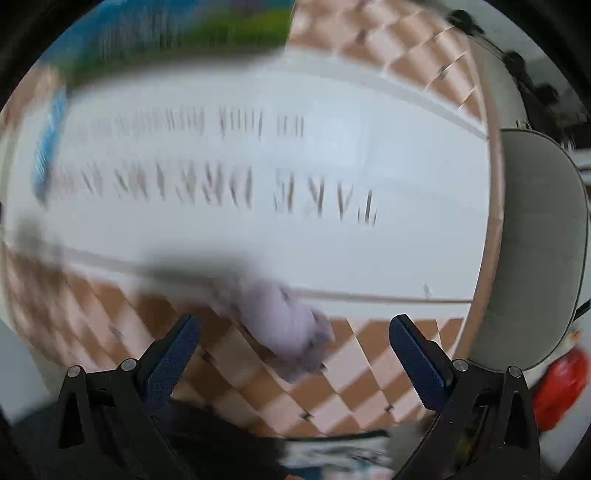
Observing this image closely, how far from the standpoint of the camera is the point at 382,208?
0.200 metres

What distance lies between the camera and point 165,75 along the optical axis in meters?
0.158

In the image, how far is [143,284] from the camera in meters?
0.186

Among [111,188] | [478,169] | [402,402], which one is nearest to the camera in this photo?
[111,188]

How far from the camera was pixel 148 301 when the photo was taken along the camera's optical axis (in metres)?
0.188

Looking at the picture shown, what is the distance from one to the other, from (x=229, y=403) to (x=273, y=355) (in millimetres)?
88

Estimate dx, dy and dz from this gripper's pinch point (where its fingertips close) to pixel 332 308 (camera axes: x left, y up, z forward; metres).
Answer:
(-0.034, -0.017, 0.078)

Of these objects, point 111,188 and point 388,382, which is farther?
point 388,382

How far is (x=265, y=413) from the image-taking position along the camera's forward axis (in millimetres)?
217

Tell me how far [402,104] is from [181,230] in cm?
25.6

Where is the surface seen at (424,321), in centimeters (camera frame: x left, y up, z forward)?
(-14.9, -8.1, 22.3)

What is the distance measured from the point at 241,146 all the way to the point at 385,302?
0.202 m

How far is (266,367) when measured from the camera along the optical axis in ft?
0.684

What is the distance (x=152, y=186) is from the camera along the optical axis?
0.575 ft

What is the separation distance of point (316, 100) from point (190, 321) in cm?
20.6

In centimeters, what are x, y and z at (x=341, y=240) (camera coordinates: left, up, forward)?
(-4.1, 0.9, 20.0)

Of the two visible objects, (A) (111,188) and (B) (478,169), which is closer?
(A) (111,188)

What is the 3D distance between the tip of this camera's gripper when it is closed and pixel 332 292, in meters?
0.083

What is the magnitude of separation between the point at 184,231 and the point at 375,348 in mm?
224

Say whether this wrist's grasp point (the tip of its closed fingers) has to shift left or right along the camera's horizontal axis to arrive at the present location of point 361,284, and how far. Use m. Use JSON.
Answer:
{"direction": "right", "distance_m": 0.062}

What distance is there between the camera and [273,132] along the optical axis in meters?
0.181

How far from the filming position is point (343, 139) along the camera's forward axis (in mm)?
187

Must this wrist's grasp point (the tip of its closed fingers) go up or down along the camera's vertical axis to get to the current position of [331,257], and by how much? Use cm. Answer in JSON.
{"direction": "up", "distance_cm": 3.0}

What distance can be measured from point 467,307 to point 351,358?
0.571 ft

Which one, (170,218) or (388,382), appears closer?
(170,218)

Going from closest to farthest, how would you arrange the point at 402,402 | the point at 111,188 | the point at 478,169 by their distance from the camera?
the point at 111,188 < the point at 478,169 < the point at 402,402

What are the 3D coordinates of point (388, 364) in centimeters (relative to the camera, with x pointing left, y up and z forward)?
(-10.9, -13.2, 22.6)
